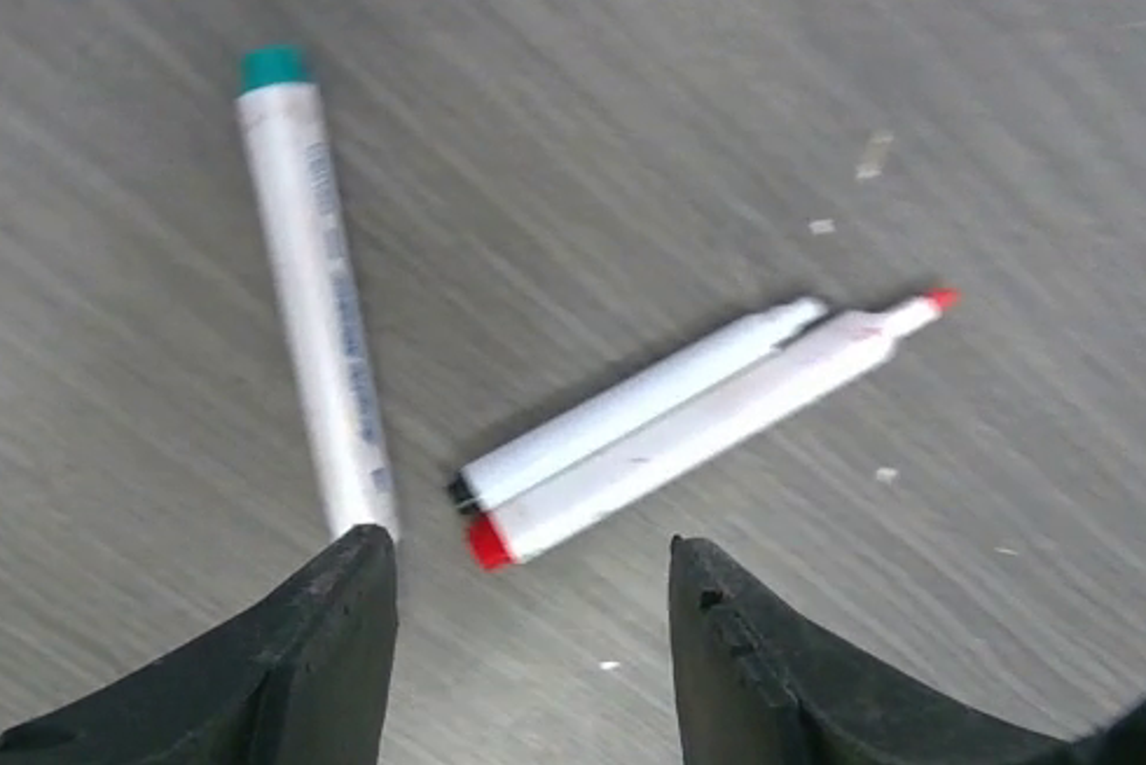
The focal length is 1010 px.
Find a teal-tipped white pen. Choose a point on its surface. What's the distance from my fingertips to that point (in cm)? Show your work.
Where the fingertips would meet: at (527, 560), depth ≈ 14.9 cm
Teal-tipped white pen: at (279, 106), depth ≈ 17.4 cm
Ahead = object depth - fingertip depth = 17.4 - 14.9 = 2.5 cm
Right of the fingertips ≈ -4.3 cm
Down from the fingertips ≈ -7.5 cm
Total distance = sqrt(ahead^2 + right^2 + down^2) = sqrt(2.5^2 + (-4.3)^2 + (-7.5)^2) = 9.0 cm
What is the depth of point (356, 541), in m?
0.144
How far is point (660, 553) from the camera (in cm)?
21.3
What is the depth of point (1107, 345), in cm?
22.3
